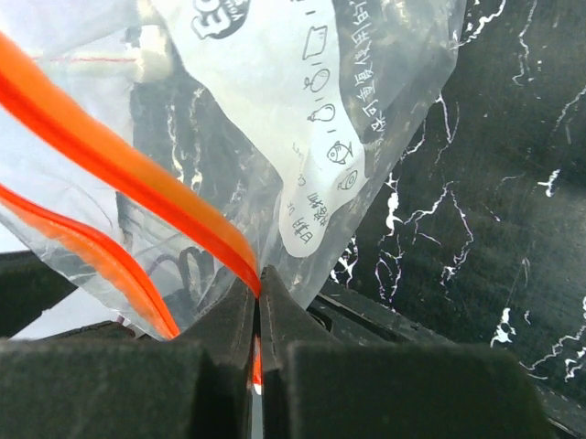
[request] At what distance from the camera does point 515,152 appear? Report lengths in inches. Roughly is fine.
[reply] 10 inches
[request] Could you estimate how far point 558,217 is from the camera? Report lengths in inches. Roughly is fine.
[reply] 10 inches
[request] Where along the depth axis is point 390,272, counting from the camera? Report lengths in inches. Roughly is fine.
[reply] 13 inches
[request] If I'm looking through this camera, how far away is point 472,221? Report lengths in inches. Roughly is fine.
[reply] 11 inches
